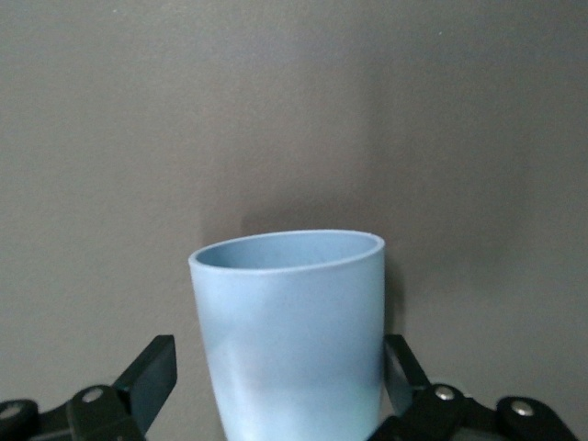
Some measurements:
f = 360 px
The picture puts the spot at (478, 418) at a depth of 3.9 inches.
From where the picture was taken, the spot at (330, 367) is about 4.8 inches away.
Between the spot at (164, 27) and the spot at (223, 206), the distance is 4.0 inches.
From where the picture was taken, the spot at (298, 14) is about 7.2 inches away.
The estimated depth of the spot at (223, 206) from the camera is 7.4 inches.
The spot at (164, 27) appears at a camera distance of 7.4 inches.
